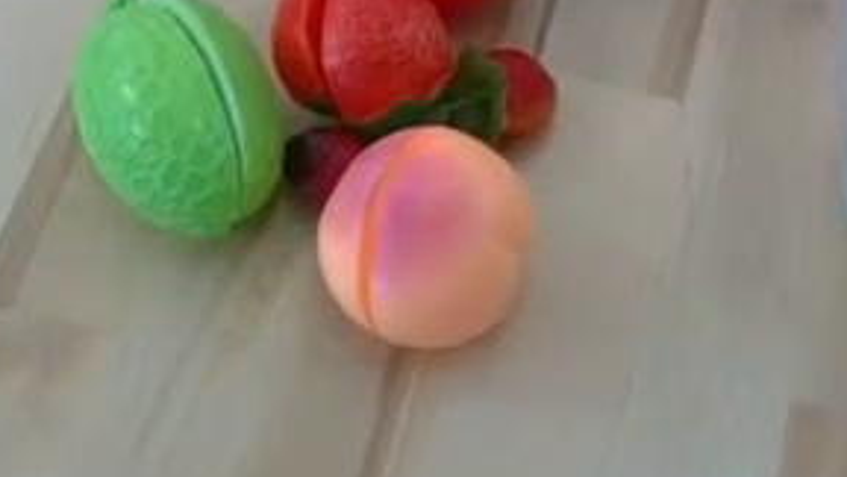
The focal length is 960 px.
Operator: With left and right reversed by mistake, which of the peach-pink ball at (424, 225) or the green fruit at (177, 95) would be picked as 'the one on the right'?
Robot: The green fruit.
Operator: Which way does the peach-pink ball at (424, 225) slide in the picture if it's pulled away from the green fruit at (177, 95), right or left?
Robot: Right.
